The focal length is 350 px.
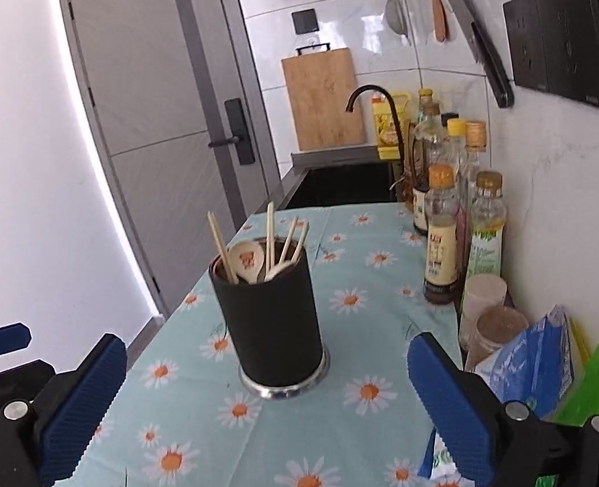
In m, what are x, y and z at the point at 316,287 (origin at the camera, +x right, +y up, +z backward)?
(0.029, -0.074, -0.598)

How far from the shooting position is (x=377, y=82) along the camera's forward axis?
1159 millimetres

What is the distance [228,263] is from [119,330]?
1673 millimetres

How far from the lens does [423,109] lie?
0.59 metres

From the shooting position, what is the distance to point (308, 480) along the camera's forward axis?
0.29m

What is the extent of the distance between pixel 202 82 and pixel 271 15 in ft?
1.32

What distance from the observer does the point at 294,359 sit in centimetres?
38.4

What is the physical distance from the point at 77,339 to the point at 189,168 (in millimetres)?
1010

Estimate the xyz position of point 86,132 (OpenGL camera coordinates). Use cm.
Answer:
(-109.0, 58.2, -150.9)

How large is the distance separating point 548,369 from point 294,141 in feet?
4.11

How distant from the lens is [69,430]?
0.210 feet

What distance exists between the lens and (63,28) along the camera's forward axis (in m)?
1.24

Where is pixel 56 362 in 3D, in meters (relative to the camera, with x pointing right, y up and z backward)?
(-1.124, -0.569, -1.285)

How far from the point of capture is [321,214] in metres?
0.87

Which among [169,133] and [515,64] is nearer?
[515,64]

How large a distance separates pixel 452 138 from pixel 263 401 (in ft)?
1.47

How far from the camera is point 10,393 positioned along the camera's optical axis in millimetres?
110

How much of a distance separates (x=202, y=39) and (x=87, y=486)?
1453 mm

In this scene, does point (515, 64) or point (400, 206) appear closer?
point (515, 64)

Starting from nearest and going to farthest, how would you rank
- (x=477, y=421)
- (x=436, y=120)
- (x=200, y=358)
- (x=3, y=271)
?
(x=477, y=421) < (x=200, y=358) < (x=436, y=120) < (x=3, y=271)

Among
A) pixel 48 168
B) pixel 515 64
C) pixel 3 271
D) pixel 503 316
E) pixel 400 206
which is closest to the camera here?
pixel 515 64

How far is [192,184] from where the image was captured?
5.066 feet

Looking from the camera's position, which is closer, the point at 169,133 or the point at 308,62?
the point at 308,62
